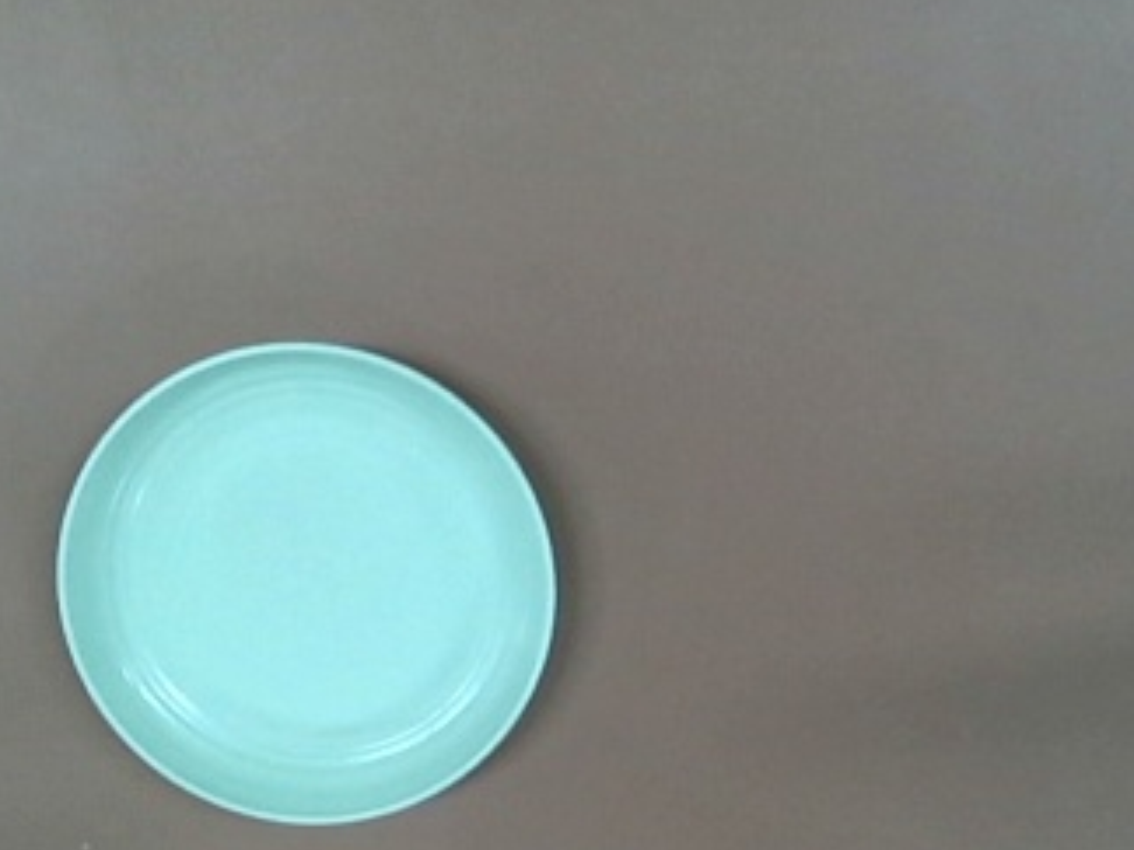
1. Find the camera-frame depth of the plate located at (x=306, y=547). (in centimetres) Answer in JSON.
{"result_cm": 55.7}
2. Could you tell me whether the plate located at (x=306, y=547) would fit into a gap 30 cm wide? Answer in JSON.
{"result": true}
